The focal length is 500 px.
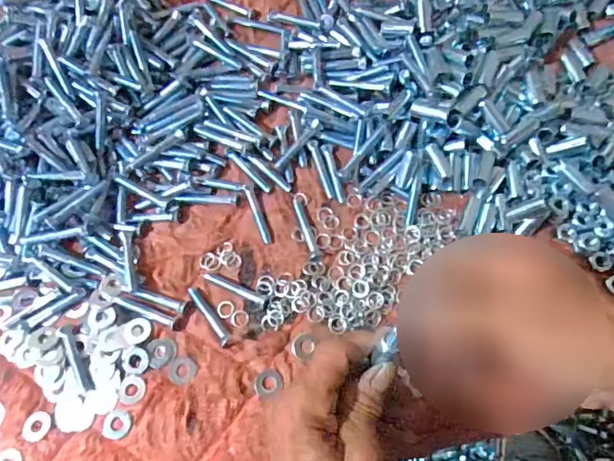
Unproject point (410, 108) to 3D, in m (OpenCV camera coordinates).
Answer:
(0.090, -0.106, 0.434)

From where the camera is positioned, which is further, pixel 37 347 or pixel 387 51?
pixel 387 51

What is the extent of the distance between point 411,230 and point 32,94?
0.351 m

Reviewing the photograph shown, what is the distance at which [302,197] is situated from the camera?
17.37 inches

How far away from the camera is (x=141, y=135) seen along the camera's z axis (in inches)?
17.93

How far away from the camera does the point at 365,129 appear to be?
1.448 feet

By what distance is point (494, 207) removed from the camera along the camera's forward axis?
0.423m

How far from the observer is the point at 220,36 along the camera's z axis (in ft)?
1.591

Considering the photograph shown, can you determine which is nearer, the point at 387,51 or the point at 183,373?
the point at 183,373

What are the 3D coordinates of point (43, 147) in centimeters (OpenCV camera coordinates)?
(-22.9, -7.2, 43.3)

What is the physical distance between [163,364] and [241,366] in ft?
0.207

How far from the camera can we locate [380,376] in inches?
12.24

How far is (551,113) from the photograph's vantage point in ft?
1.388

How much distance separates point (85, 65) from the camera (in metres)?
0.447

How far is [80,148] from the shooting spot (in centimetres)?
43.9

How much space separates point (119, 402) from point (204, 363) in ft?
0.237

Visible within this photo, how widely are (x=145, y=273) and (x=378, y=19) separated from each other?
315mm

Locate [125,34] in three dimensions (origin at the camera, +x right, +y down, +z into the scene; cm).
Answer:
(-16.6, -17.9, 45.6)

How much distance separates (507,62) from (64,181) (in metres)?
0.399

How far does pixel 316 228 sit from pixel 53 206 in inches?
8.78
